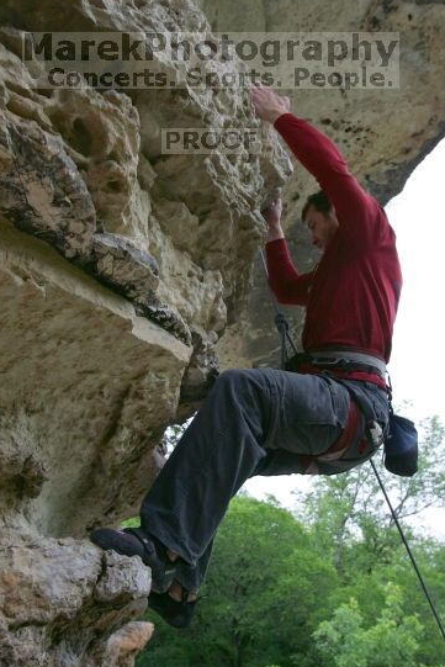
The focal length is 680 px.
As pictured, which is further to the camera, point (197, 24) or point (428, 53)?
point (428, 53)

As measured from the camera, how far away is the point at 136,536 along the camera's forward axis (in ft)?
7.86

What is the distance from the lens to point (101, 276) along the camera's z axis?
2628 mm

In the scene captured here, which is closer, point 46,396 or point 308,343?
point 46,396

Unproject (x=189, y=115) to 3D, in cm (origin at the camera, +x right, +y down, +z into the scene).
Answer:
(-17, -112, 351)

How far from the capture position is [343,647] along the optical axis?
10.7 metres

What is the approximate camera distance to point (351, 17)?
4.93 metres

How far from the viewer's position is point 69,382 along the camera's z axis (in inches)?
112

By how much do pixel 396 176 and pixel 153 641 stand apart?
544 inches

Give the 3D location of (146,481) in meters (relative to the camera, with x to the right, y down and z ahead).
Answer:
(-0.40, 0.78, 3.57)

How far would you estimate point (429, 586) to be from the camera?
13.4 meters

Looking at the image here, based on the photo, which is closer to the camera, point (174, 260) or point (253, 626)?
point (174, 260)

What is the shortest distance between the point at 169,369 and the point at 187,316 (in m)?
0.72

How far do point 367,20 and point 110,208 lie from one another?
3.11m

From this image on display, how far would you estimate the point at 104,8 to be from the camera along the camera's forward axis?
305cm

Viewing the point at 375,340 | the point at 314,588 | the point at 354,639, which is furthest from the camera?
the point at 314,588

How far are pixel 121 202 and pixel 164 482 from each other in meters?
1.19

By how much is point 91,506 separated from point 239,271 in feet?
6.06

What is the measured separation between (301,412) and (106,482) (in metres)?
1.07

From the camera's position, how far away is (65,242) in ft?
7.96

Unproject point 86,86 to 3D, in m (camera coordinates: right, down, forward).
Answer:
(-0.56, -1.02, 2.83)

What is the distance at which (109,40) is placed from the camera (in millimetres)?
3080

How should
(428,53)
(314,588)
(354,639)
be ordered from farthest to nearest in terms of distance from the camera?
(314,588), (354,639), (428,53)
